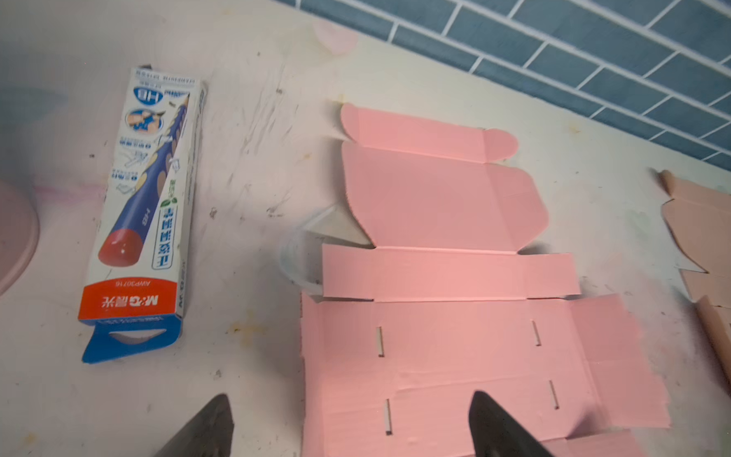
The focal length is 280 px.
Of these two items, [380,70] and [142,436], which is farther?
[380,70]

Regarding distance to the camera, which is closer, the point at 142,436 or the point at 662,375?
the point at 142,436

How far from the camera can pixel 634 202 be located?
1.258 ft

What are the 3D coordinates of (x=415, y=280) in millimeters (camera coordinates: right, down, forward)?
(41, 42, 234)

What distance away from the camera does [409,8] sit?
1.189 feet

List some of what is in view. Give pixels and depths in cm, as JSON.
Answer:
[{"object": "pencil carton", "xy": [146, 214], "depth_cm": 17.2}, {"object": "pink sheet", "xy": [455, 317], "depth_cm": 23.1}]

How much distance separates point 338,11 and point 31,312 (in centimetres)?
40.7

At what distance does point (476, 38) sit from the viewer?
388 mm

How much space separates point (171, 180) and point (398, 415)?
0.219 meters

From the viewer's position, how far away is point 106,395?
0.141 meters

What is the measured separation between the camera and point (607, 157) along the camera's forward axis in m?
0.408

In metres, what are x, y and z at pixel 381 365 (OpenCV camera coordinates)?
(0.011, 0.093, 0.196)

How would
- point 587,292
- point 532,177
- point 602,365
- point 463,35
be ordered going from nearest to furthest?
point 602,365 → point 587,292 → point 532,177 → point 463,35

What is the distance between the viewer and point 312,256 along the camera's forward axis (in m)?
0.213

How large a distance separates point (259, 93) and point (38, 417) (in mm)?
259

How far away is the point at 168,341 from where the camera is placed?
0.516 feet

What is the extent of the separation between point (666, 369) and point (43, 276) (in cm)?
51.4

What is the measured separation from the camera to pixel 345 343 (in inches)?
7.64
